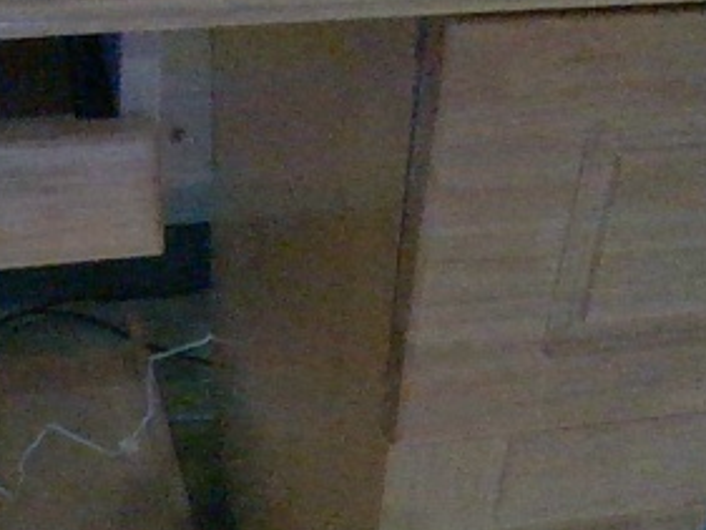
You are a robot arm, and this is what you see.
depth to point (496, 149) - 391 millimetres
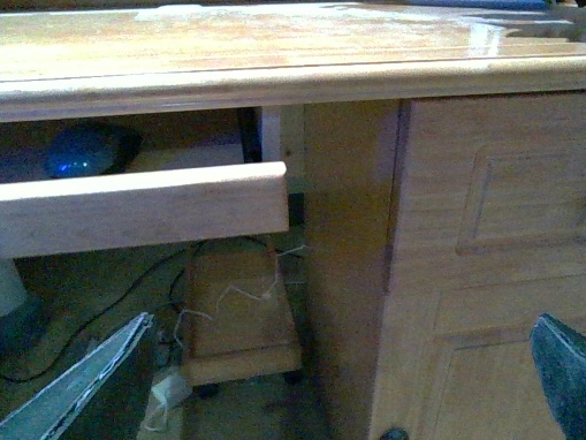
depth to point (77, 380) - 76 millimetres
